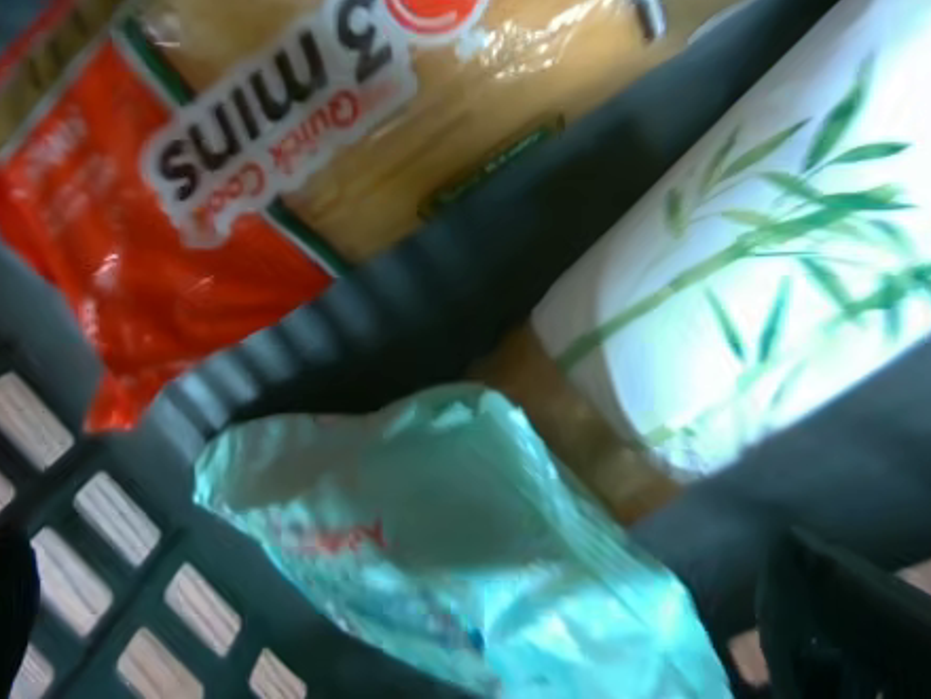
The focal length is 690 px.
From the hand's current position, the bamboo-print pack is to the right.
The orange noodle packet is positioned to the gripper's left.
The approach depth from the fingertips to the bamboo-print pack is about 44 millimetres.
The remaining forward travel before the fingers are even with the orange noodle packet is 59 millimetres.
